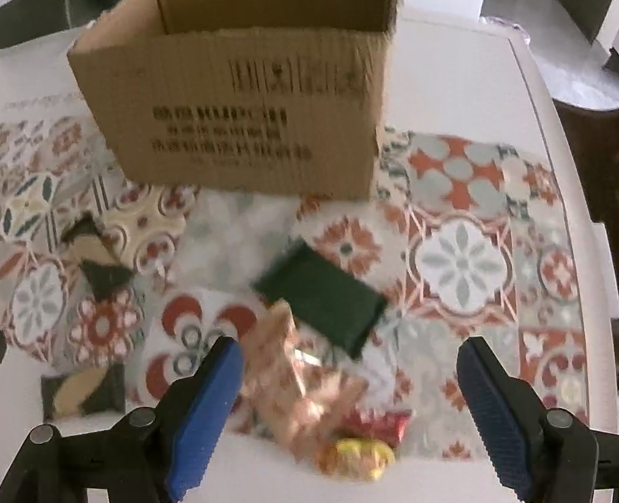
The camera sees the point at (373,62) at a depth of 0.186 m.
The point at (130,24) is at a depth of 0.266 m.
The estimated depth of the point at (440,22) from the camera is 0.461 m.
